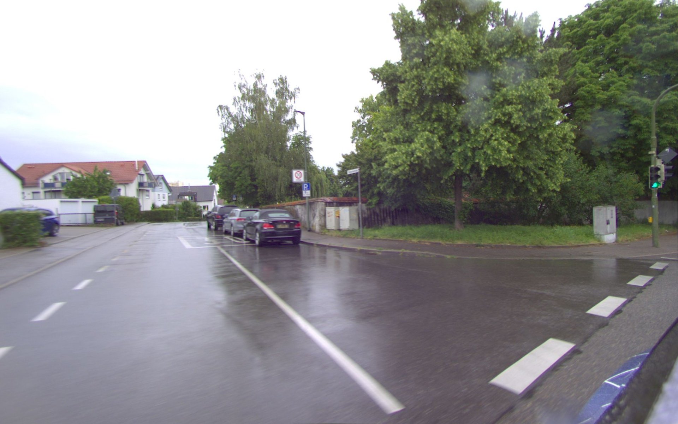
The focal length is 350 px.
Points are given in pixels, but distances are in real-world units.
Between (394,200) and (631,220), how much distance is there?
18.1 meters

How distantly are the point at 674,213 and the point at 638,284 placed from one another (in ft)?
93.2

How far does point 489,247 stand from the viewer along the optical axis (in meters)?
12.2

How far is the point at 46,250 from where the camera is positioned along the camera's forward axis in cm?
1184

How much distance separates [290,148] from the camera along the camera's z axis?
39.8 m

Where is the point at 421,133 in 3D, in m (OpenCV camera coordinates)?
(3.08, -2.54, 12.48)

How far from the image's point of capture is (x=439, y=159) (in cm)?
1288

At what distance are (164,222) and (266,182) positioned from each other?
28398 millimetres

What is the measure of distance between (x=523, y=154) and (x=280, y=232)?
907 centimetres

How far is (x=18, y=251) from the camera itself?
38.8ft

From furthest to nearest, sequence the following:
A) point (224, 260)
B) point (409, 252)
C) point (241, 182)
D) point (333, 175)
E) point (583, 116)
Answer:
point (241, 182) > point (583, 116) > point (333, 175) > point (409, 252) > point (224, 260)

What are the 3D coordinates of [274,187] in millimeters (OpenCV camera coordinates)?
(-6162, -2029, 35738)

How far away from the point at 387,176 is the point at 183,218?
6537cm

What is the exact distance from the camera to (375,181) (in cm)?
1863

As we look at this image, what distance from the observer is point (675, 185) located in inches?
1137

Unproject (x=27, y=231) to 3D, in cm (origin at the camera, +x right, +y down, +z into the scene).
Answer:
(-1114, 83, 1271)

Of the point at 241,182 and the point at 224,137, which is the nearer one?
the point at 224,137

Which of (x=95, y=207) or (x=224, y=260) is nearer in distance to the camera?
(x=224, y=260)

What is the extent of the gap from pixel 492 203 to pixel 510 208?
3.73ft

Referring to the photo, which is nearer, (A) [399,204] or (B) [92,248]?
(B) [92,248]

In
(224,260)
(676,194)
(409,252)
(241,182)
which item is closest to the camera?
(224,260)

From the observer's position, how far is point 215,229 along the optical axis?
2349 cm

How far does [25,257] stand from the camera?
10305 mm
